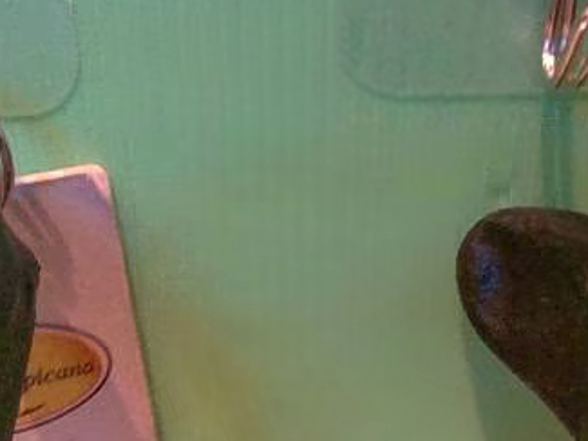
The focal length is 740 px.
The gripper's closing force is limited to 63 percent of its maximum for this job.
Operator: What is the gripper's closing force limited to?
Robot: 63 percent of its maximum
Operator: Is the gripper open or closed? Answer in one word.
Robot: Open
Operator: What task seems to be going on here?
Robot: The gripper seems to be moving over a green surface near a pinkish card, perhaps to pick something up.
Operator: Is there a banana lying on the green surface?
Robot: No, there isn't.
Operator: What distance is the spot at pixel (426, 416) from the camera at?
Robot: Approximately 126 millimeters.
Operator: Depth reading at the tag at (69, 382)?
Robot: I'd estimate 113 millimeters.
